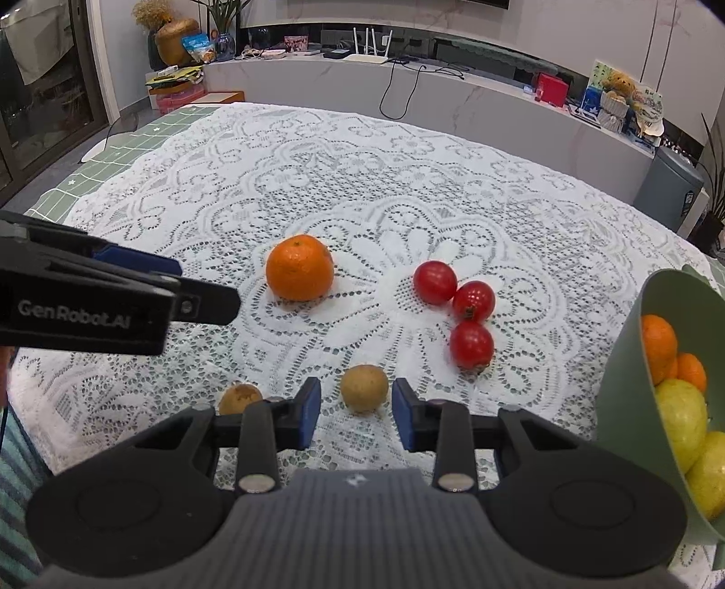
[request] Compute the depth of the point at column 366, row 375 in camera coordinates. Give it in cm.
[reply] About 18.0 centimeters from the camera.
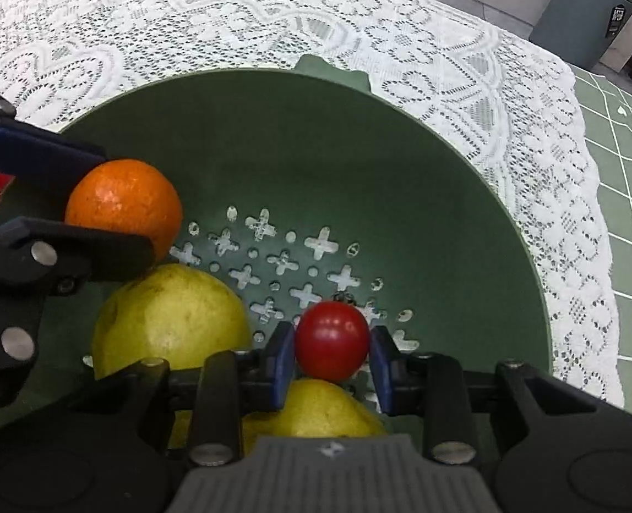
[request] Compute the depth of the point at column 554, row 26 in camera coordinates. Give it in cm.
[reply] About 100.2 centimeters from the camera.
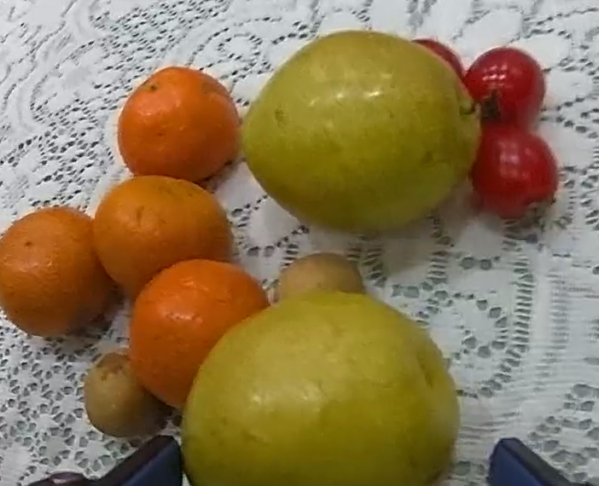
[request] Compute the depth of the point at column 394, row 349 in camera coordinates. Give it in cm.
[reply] About 13.1 centimeters from the camera.
